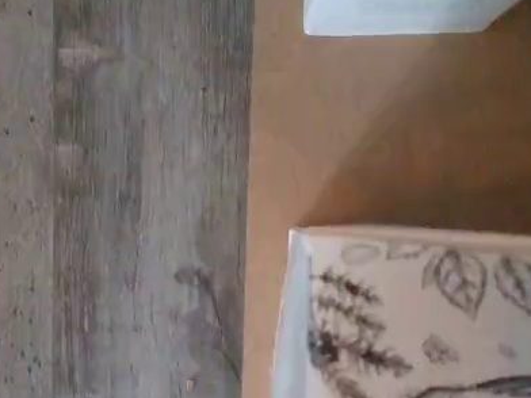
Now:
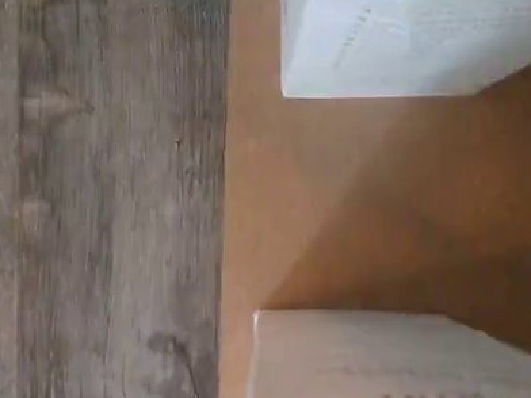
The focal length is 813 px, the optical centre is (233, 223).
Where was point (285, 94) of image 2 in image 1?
[307, 31]
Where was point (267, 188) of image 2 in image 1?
[290, 119]
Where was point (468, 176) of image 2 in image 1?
[475, 107]
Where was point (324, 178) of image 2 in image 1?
[343, 109]
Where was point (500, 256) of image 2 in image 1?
[505, 180]
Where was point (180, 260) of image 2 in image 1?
[205, 199]
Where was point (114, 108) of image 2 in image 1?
[143, 57]
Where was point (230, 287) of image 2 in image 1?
[256, 210]
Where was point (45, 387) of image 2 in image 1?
[79, 318]
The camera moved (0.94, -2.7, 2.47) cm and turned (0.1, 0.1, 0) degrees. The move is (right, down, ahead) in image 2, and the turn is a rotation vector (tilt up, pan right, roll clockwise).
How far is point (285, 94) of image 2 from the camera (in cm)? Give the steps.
Match in image 1: (307, 31)
Lens distortion: small
With the camera's turn undone = (307, 31) rotated by (-0.1, -0.1, 0) degrees = (306, 33)
Parallax in y = 33 - 94 = -61 px
Pixels from centre = 33 - 223 = -190 px
Depth = (focal length * move down - pixels from centre * move ahead) / parallax = (813 * (-2.7) - (-190) * 2.47) / (-61) = (-2195.1 - (-469.3)) / (-61) = -1725.8 / (-61) = 28.3 cm
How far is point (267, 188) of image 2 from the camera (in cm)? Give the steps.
Match in image 1: (290, 119)
Lens distortion: small
With the camera's turn undone = (290, 119) rotated by (-0.1, -0.1, 0) degrees = (289, 120)
Parallax in y = 120 - 188 = -68 px
Pixels from centre = 120 - 223 = -103 px
Depth = (focal length * move down - pixels from centre * move ahead) / parallax = (813 * (-2.7) - (-103) * 2.47) / (-68) = (-2195.1 - (-254.41)) / (-68) = -1940.69 / (-68) = 28.5 cm
